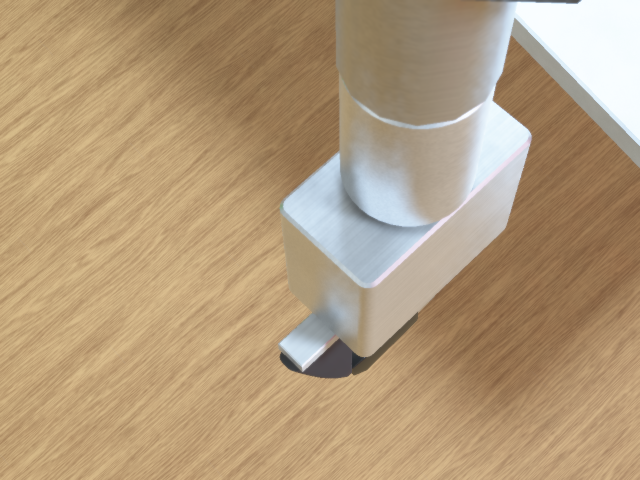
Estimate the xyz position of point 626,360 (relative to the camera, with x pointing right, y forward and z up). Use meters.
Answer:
(0.368, 1.371, -0.145)

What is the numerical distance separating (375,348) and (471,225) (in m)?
0.055

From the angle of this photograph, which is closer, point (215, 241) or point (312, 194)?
point (312, 194)

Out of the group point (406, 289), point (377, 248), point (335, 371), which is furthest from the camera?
point (335, 371)

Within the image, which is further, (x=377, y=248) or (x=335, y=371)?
(x=335, y=371)

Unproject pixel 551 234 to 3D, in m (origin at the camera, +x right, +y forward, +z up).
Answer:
(0.284, 1.400, 0.007)

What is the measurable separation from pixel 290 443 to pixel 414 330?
20.0cm

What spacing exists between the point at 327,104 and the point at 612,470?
1.840ft

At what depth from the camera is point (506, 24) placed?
26.7 cm

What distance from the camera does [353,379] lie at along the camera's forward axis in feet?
4.485

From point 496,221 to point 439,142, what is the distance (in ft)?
0.340

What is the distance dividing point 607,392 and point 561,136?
32.0cm

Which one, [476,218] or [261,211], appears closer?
[476,218]

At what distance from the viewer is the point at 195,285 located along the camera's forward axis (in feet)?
4.555

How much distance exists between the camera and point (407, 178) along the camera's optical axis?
315 millimetres

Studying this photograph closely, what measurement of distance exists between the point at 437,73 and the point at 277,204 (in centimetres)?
114.3

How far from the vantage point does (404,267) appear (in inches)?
13.69

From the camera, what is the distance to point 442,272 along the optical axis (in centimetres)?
38.8

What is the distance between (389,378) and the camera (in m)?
1.367

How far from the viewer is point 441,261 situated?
37.7cm

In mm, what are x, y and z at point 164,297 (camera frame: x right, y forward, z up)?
(-189, 1385, -70)

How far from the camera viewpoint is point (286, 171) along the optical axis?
1415 millimetres

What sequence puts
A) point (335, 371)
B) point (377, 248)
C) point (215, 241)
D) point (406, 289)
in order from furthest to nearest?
point (215, 241)
point (335, 371)
point (406, 289)
point (377, 248)
